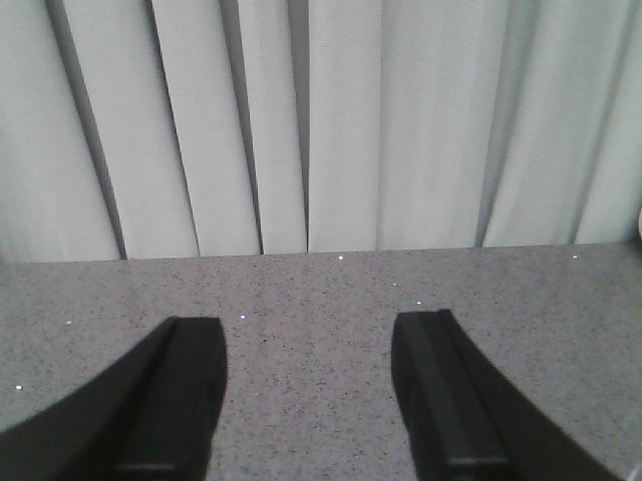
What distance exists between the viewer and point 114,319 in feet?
1.821

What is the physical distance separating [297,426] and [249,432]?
0.041 m

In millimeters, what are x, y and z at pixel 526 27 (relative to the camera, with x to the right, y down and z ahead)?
(236, -210, 542)

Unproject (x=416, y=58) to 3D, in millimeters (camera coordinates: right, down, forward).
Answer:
(122, -183, 563)

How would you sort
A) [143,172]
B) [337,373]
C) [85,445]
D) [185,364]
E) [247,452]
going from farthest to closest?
[143,172] → [337,373] → [247,452] → [185,364] → [85,445]

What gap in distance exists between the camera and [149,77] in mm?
537

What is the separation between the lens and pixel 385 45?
0.554m

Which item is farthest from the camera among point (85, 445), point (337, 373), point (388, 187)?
point (388, 187)

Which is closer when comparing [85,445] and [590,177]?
[85,445]

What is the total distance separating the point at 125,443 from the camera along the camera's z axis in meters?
0.073

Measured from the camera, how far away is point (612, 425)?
42.5 centimetres

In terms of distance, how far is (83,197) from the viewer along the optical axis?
613 millimetres

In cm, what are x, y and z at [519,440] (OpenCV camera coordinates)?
(3.0, 3.2, 7.2)

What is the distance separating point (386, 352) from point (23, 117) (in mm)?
478

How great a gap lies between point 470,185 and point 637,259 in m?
0.234

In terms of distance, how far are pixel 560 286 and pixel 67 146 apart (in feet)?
1.970

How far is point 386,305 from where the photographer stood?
56.5 cm

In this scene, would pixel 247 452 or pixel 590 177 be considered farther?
pixel 590 177

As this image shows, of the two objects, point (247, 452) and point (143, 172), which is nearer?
point (247, 452)

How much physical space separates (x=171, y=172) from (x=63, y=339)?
215mm

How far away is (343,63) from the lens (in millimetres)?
533

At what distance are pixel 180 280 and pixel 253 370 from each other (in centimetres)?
18.2

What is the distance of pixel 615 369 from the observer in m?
0.479
